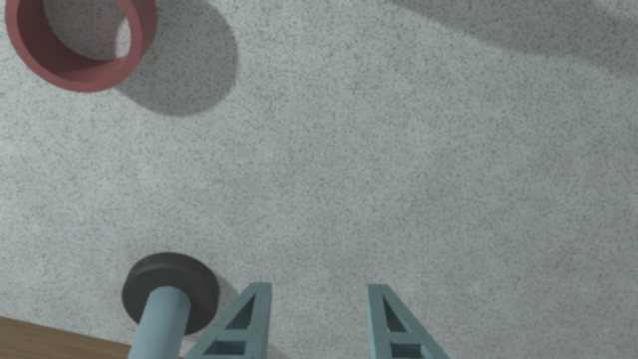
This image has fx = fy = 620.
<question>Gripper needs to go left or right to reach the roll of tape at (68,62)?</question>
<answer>left</answer>
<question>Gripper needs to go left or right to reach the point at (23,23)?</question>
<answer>left</answer>
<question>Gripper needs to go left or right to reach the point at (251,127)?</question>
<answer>left</answer>
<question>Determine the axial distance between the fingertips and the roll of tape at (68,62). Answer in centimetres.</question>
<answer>33.4</answer>
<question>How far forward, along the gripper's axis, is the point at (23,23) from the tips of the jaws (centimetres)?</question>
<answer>31.7</answer>
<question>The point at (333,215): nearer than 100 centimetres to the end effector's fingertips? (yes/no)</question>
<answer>Yes.</answer>
